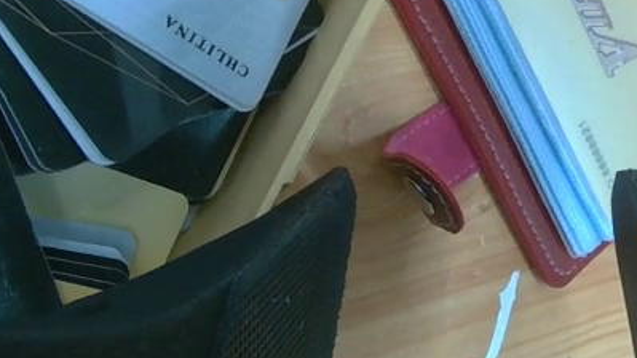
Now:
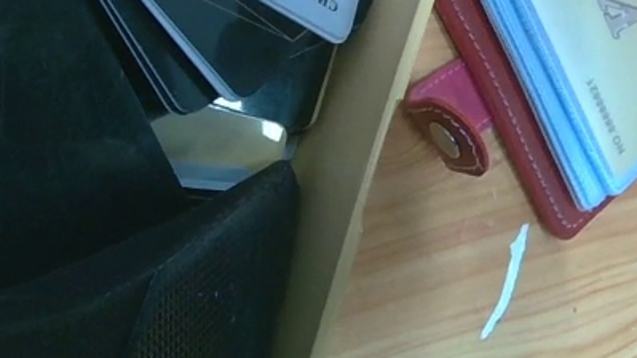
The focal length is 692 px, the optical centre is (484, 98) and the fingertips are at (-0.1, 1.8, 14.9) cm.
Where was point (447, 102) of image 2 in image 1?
[417, 157]
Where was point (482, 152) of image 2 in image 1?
[455, 209]
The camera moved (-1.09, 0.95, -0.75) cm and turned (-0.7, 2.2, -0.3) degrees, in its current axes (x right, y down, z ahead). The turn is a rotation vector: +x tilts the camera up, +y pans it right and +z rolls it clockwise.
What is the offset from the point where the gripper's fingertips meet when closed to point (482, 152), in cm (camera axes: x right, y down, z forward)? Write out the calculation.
In image 1: (455, 209)
Lens distortion: small
With the camera's turn undone = (455, 209) rotated by (0.7, -2.2, 0.3) degrees = (428, 200)
Disparity in x = 428 − 482 = -54 px
Pixels from centre = 428 − 484 = -56 px
Depth = (focal length × move right − pixels from centre × move ahead) / disparity = (692 × (-1.09) − (-56) × (-0.75)) / (-54) = (-754.28 − 42) / (-54) = -796.28 / (-54) = 14.7 cm
Right of the camera = (x − centre x) × depth / focal length = (482 − 484) × 14.7 / 692 = 0.0 cm
Down from the camera = (y − centre y) × depth / focal length = (152 − 98) × 14.7 / 692 = 1.1 cm
From the fingertips = (right, down, depth) − fingertips = (0.0, 1.1, 14.7) − (-0.1, 1.8, 14.9) = (0.1, -0.7, -0.2) cm
Would closing now pinch that exact spot? yes
